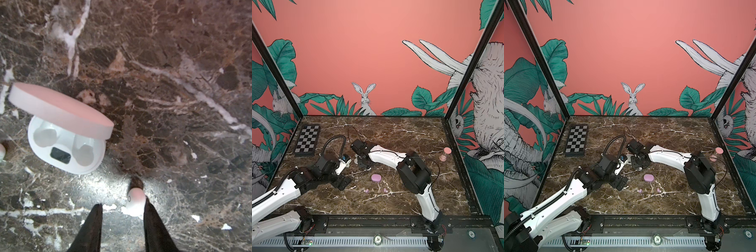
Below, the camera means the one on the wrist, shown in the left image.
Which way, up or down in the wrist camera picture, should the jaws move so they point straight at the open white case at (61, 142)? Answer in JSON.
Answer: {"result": "up"}
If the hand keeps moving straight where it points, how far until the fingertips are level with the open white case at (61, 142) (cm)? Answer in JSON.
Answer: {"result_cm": 2.8}
